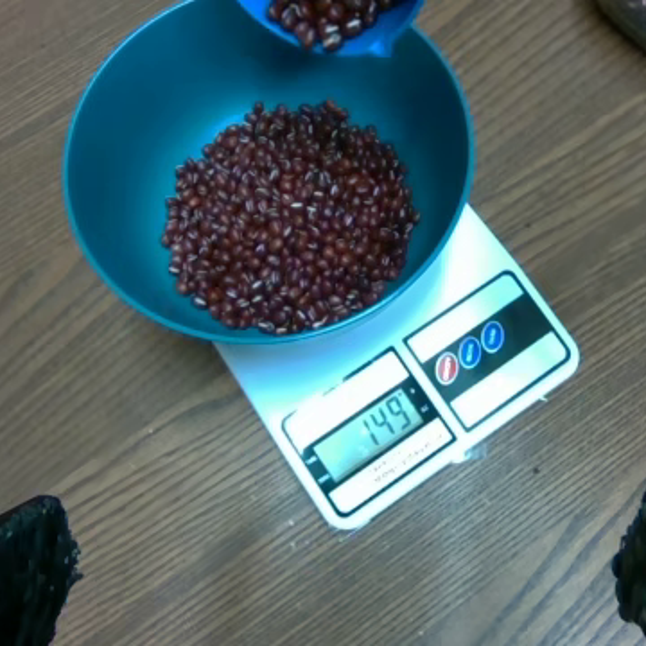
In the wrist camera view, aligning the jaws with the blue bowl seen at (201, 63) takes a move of 76mm left and 62mm up.
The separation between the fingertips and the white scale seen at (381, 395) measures 196mm.
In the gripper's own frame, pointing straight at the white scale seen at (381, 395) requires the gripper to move down.
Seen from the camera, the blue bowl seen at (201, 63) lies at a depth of 283mm.
